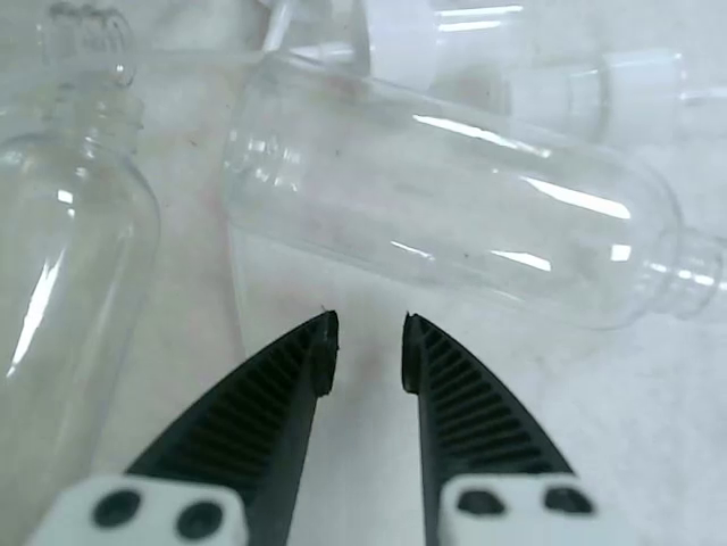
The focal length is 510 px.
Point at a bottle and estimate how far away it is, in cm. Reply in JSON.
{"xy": [402, 184], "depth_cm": 17.6}
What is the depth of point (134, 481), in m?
0.074
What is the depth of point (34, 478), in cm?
15.8
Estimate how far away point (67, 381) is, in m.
0.164
